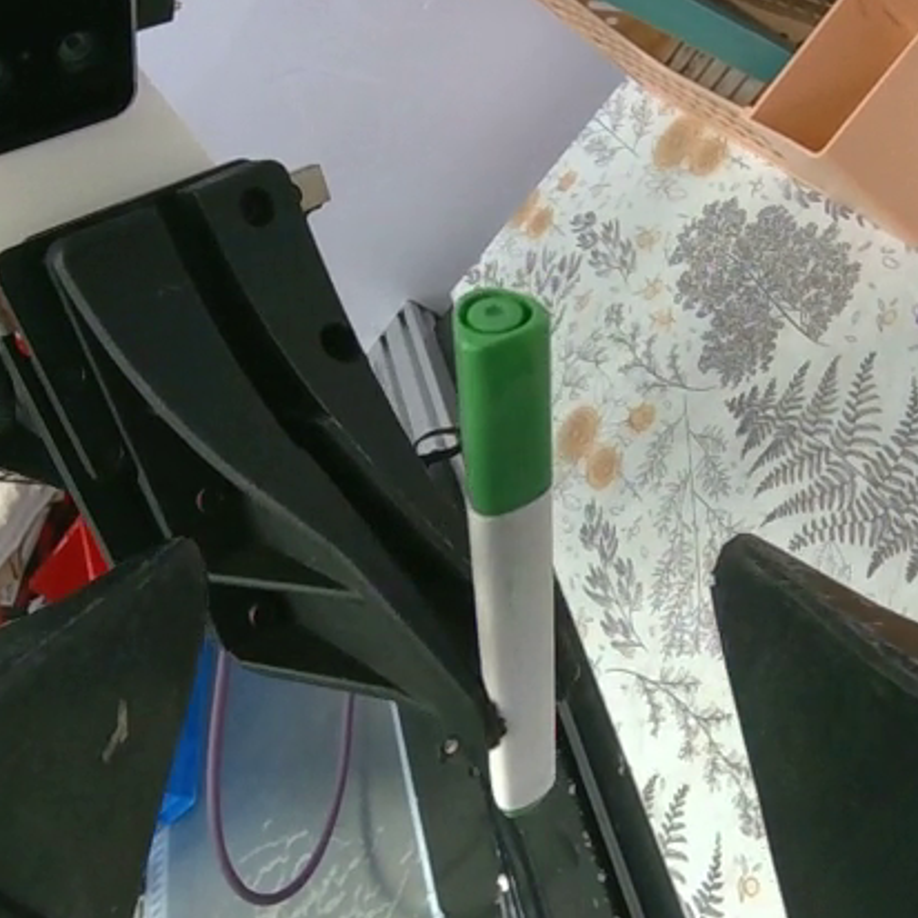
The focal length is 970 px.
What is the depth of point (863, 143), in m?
0.427
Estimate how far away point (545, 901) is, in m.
0.501
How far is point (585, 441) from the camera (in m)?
0.622
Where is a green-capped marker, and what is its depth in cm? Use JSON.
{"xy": [505, 330], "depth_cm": 11.6}
